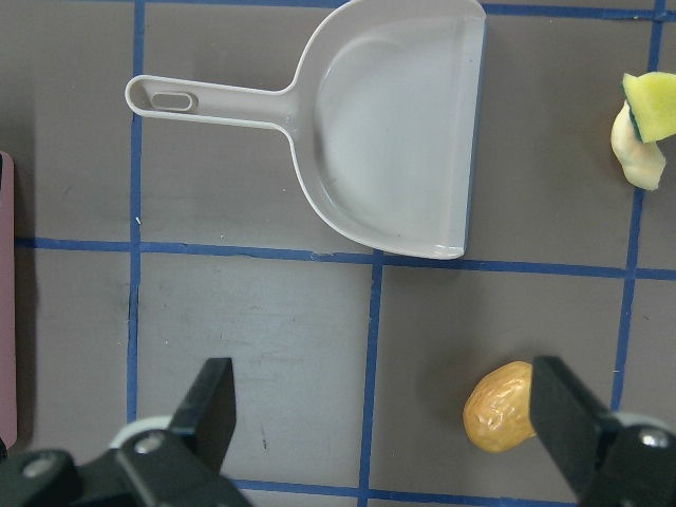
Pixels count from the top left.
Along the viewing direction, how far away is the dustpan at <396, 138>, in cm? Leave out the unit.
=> 46.1
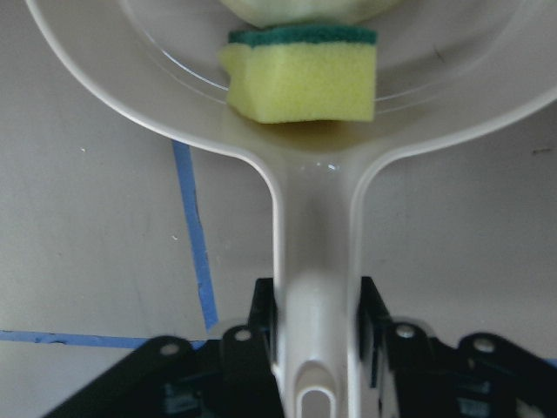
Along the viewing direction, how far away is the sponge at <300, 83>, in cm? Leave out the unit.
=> 15.4
